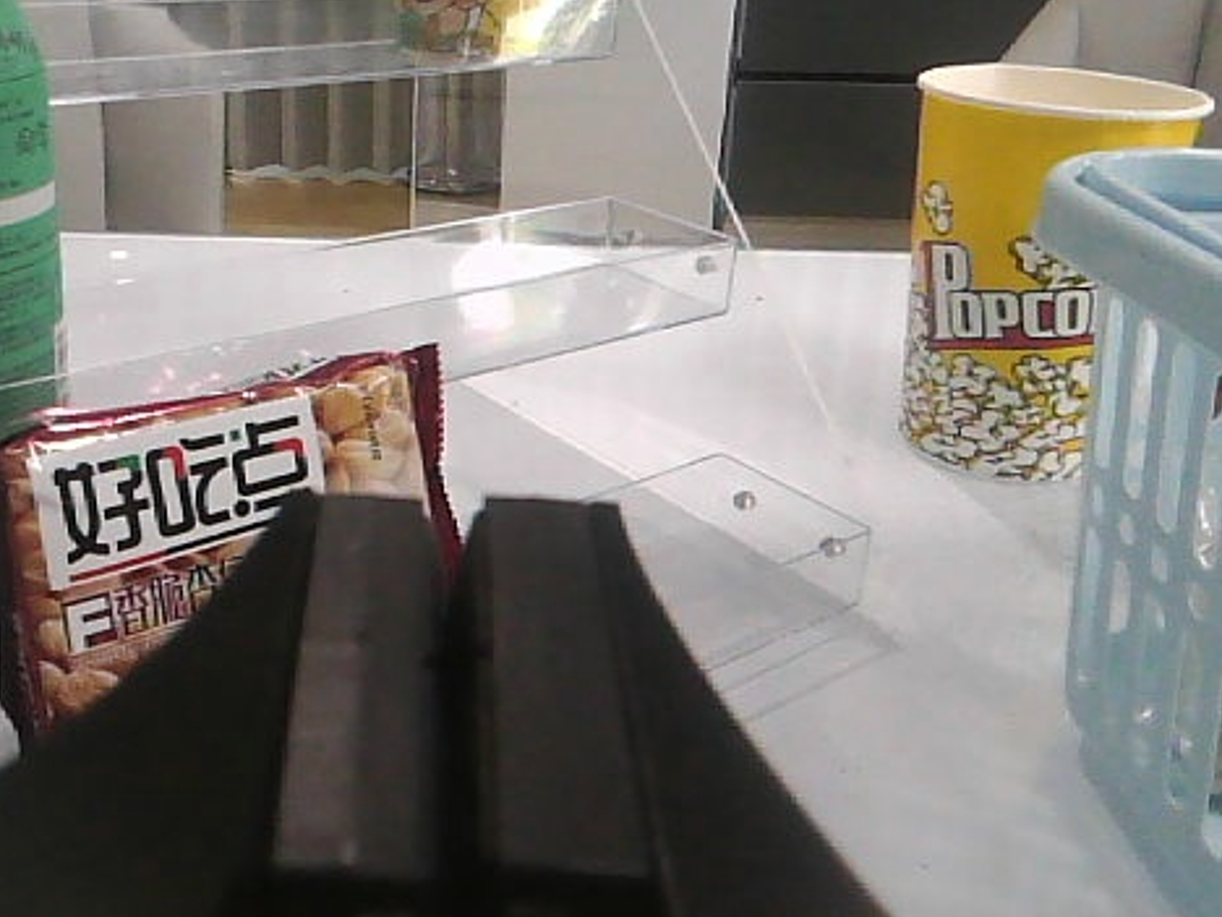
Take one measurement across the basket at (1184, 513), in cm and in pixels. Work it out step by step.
True span: about 21.2 cm
Edges: (1160, 150), (1160, 884)
Apparent span = 884 - 150 = 734 px
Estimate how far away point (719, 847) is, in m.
0.07
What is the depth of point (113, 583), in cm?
32.7
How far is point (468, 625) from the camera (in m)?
0.09
